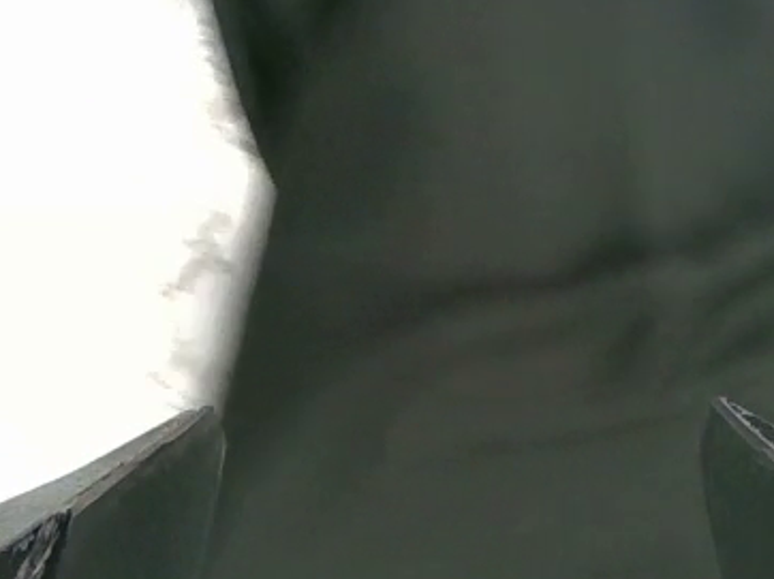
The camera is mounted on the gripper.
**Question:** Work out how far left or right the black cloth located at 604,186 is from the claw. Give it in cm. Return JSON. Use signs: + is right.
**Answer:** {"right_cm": 4.5}

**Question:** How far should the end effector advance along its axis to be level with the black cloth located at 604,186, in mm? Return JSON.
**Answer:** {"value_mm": 119}

